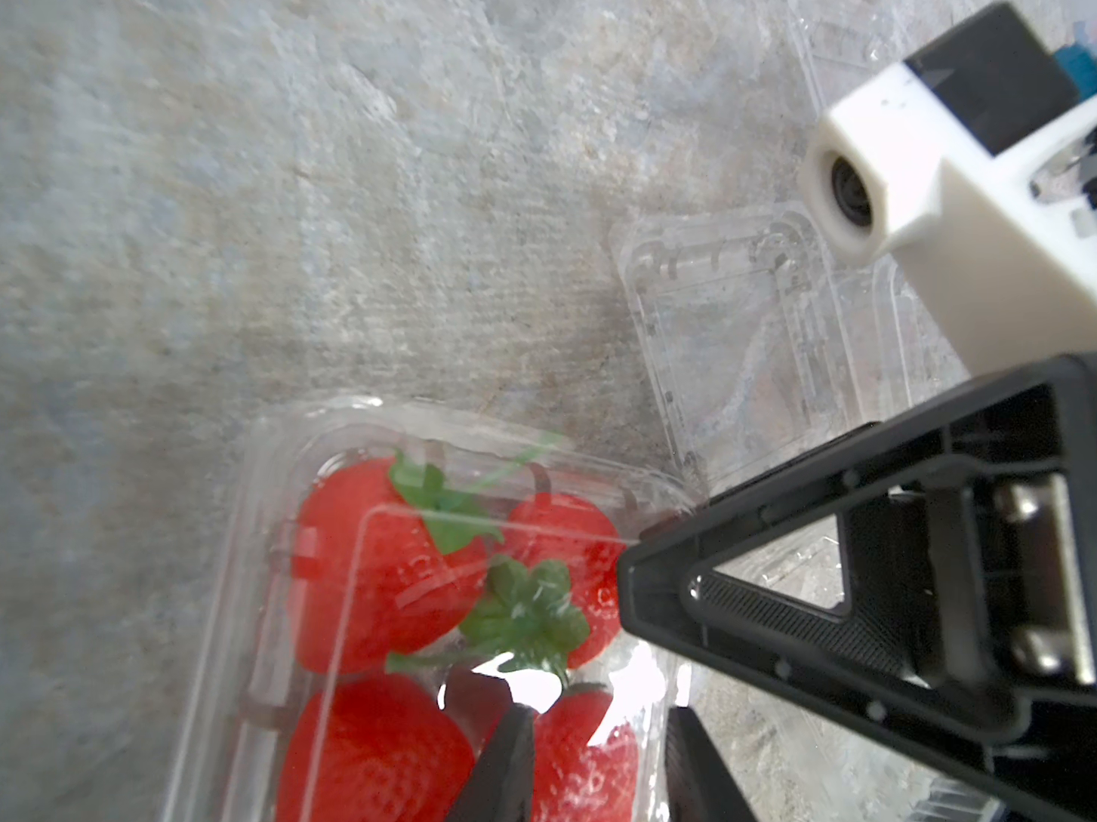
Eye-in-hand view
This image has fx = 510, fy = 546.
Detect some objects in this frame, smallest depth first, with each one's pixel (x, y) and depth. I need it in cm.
red strawberry: [383, 542], 9.9 cm
clear plastic container: [759, 354], 20.2 cm

